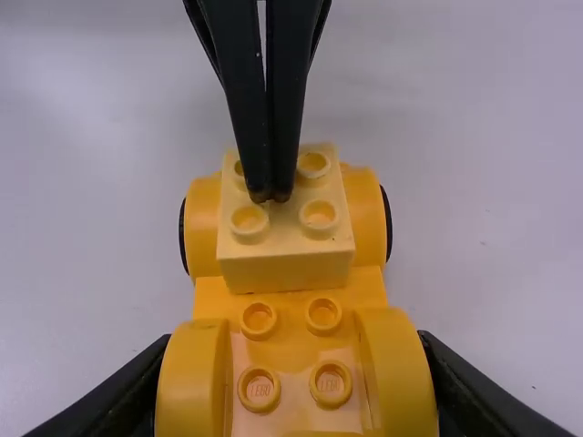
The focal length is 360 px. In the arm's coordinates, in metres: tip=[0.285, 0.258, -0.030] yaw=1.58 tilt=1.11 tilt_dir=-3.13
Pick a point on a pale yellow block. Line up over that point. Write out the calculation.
Pale yellow block: at (284, 266)
Spot straight below the gripper: (295, 353)
Gap right in the picture ≈ -0.002 m
Gap up in the picture ≈ 0.014 m
Picture right, in the arm's axes = (cos(yaw), sin(yaw)) = (cos(1.58), sin(1.58)) = (-0.009, 1.000)
Picture up, in the arm's axes = (-sin(yaw), cos(yaw)) = (-1.000, -0.009)
Move = gap right × picture right + gap up × picture up = -0.002 × (-0.009, 1.000) + 0.014 × (-1.000, -0.009) = (-0.014, -0.002) m
New position = tip + move = (0.285, 0.258) + (-0.014, -0.002) = (0.271, 0.256) m
Length of the move = √((-0.014)² + (-0.002)²) = 0.014 m
Lined up to begin with (within 0.02 m)? 0.014 < 0.02, so yes
